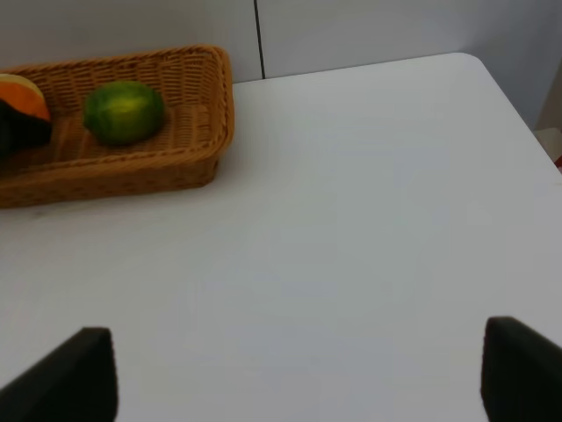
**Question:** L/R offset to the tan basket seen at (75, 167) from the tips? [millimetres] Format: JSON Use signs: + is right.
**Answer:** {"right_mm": -181}

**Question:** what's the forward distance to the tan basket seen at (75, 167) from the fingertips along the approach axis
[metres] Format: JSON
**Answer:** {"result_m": 0.376}

